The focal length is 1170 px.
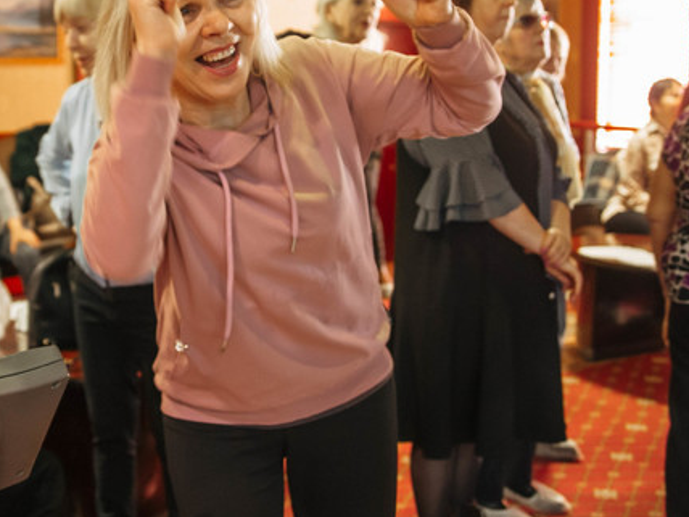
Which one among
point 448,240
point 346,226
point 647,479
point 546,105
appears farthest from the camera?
point 647,479

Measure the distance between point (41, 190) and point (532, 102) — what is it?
3.47 meters

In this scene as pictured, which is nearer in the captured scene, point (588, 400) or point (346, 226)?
point (346, 226)

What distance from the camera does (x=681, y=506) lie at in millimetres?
2943

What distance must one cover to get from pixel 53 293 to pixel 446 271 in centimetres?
119

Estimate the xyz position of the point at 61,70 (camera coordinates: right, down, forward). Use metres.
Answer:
(-1.91, -1.27, 7.79)

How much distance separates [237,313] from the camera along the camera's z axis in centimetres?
162

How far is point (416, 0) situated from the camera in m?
1.55

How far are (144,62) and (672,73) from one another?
7.48 metres

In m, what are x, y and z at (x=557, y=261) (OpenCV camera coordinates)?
(0.50, 0.01, 2.77)

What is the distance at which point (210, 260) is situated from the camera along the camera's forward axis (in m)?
1.61

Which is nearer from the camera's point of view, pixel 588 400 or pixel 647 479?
pixel 647 479

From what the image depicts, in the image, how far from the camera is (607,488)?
3882 millimetres

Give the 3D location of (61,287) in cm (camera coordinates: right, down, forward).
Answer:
(-80, 8, 329)

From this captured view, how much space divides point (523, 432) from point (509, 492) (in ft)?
2.73

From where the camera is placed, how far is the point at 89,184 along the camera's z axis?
150 centimetres

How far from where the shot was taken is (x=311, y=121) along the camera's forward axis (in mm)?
1675

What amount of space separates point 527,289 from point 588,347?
2.80 m

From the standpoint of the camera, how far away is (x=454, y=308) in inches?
109

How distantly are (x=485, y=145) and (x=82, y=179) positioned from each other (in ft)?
3.26

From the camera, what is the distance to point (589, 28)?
27.7 ft

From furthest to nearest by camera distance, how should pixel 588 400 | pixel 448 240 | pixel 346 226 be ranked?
pixel 588 400 > pixel 448 240 > pixel 346 226

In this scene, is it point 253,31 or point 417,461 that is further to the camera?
point 417,461
